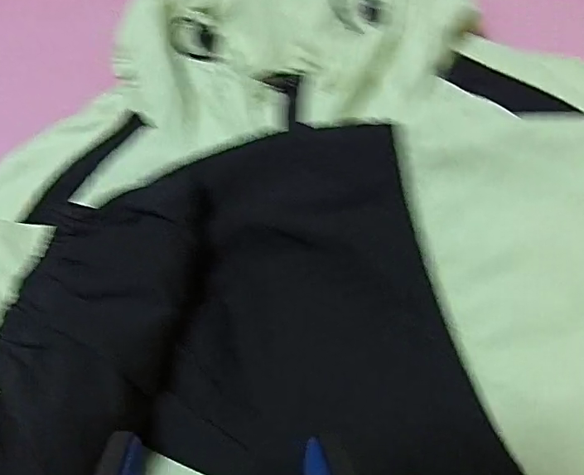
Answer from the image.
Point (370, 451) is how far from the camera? about 19.5 cm
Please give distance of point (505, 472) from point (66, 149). about 32.2 cm
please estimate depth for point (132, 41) about 32.5 cm
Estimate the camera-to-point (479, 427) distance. about 19.2 cm
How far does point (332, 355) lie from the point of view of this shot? about 21.6 cm
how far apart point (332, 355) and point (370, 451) about 4.5 cm
